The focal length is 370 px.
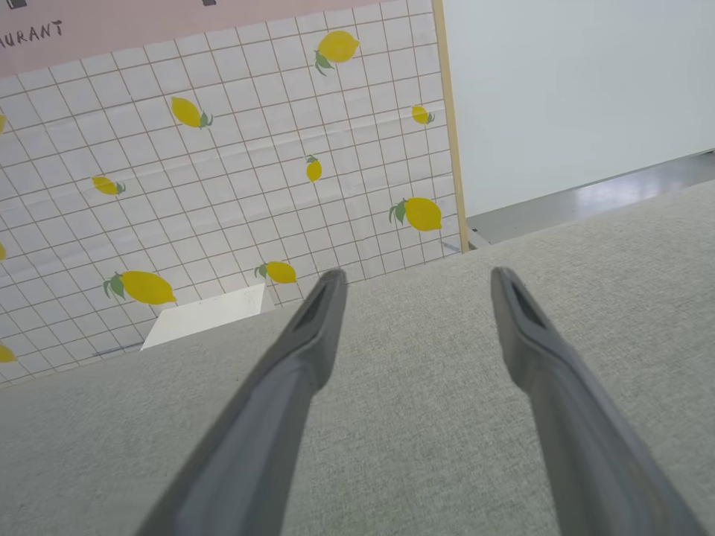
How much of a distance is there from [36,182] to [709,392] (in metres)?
0.92

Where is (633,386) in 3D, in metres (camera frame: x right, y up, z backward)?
(0.129, -0.056, -0.158)

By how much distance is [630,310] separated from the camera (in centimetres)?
20.0

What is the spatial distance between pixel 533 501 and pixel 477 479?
0.072 feet

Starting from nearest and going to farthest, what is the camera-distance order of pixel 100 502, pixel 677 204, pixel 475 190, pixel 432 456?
pixel 432 456, pixel 100 502, pixel 677 204, pixel 475 190

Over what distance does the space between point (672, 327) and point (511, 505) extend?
0.450ft

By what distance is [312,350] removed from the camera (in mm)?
87

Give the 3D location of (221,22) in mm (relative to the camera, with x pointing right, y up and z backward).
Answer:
(-225, 406, -610)

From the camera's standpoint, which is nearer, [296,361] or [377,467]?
[296,361]

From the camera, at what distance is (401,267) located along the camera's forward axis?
0.87 metres

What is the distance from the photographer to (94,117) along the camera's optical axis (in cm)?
64.8

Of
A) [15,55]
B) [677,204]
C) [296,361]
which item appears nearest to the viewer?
[296,361]

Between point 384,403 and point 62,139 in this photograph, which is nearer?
point 384,403

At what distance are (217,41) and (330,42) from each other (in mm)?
188

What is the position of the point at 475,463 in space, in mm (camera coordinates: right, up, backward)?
(49, -81, -149)

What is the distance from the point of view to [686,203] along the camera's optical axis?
0.30 m

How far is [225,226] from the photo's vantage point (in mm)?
769

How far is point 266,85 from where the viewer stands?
0.66m

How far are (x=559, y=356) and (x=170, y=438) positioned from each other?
20.7 cm

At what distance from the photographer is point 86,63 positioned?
0.61 m

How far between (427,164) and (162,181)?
1.686ft

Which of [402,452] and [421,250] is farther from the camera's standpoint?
[421,250]

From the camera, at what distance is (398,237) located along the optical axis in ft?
2.74
